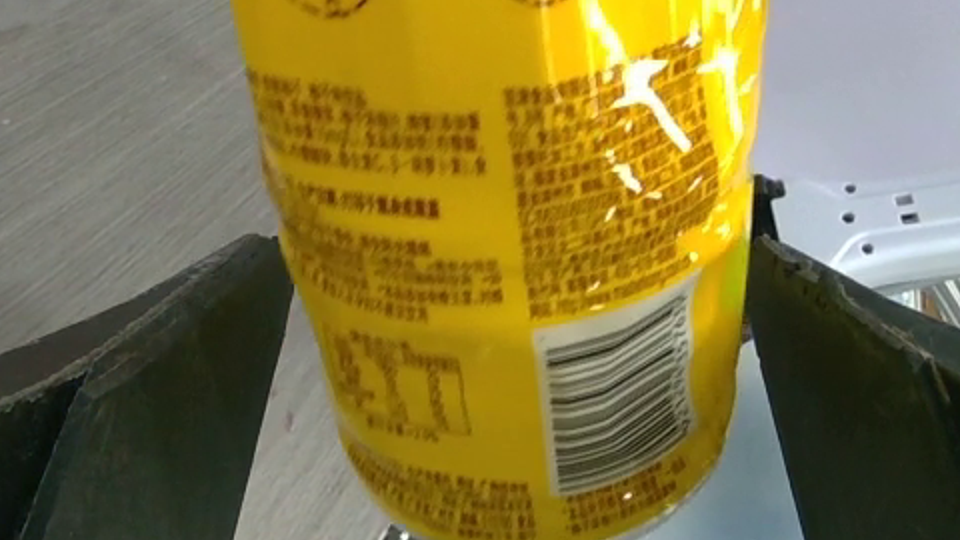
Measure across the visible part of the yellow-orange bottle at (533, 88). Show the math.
Actual span ≈ 5.8 cm
Endpoints: (262, 136), (761, 49)
Span in the image = √((761 − 262)² + (136 − 49)²) = 507 px
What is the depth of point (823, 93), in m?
0.70
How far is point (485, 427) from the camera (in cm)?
9.6
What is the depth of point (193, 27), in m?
0.37
